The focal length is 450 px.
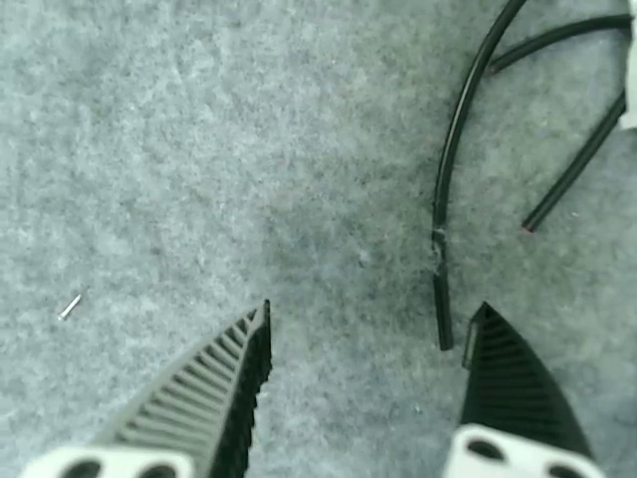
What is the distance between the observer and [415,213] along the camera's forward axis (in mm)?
133

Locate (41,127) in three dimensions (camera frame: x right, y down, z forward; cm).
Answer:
(-7.8, -3.1, 12.7)

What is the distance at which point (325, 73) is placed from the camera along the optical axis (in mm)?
128

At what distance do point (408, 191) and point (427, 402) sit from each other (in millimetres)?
66

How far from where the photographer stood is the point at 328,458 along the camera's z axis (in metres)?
0.141

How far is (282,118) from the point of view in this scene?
0.423ft

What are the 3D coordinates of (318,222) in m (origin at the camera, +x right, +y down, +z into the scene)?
(0.001, -0.004, 0.132)

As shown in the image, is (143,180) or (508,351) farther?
(143,180)

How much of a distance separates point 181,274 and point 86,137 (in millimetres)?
47

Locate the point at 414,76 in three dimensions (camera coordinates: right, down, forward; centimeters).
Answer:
(2.8, -4.6, 12.9)

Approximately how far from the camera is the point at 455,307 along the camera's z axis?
5.39 inches

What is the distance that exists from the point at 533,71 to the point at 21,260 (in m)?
0.158

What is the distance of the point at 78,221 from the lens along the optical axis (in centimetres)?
13.0

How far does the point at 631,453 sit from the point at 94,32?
0.684 ft

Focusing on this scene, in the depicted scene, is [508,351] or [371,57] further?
[371,57]

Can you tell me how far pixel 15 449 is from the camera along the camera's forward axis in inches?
5.40

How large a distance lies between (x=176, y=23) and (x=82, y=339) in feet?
0.312

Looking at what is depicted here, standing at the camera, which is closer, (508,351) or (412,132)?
(508,351)

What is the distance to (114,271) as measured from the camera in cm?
13.2

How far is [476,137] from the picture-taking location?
0.132m

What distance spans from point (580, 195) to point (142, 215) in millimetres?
129
